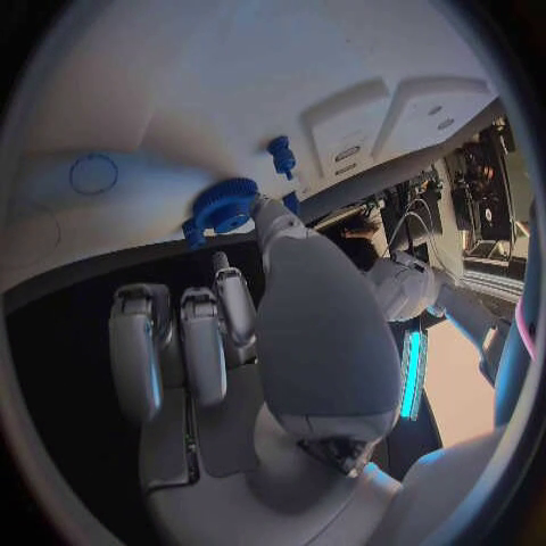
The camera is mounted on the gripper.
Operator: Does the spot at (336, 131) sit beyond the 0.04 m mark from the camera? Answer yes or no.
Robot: yes
